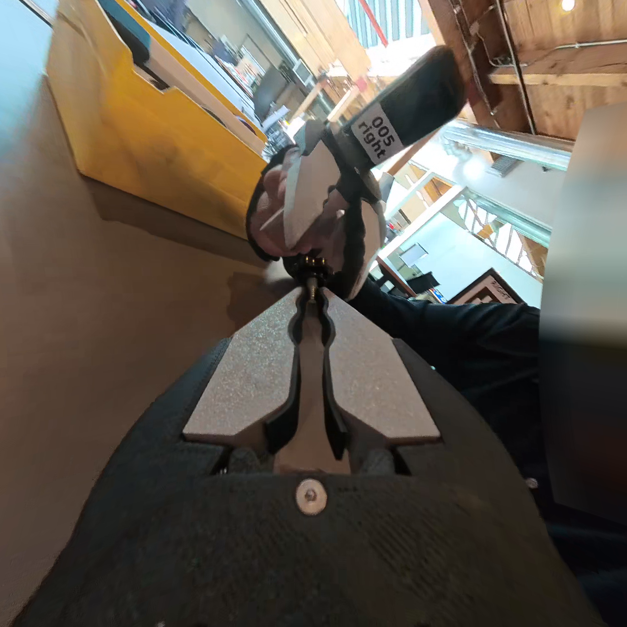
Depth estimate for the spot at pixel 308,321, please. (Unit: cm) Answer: roughly 35.0 cm
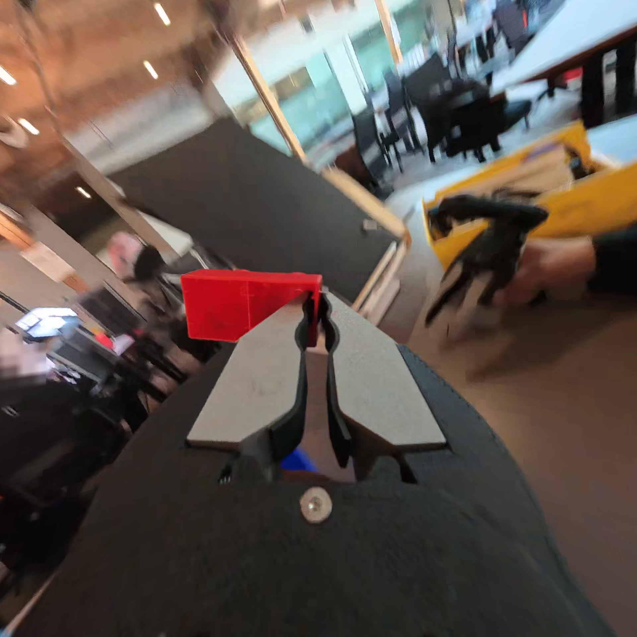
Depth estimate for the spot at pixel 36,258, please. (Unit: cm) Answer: roughly 358.1 cm
